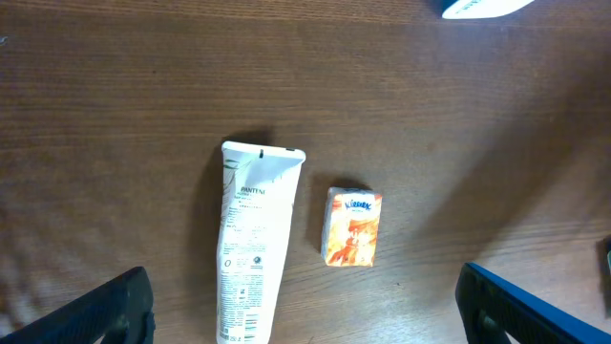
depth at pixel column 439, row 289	14.9 in
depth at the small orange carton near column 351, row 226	11.8 in
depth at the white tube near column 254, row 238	10.7 in
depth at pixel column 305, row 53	11.4 in
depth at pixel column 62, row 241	10.4 in
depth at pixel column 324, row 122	12.0 in
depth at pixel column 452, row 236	14.5 in
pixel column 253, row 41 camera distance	10.8 in
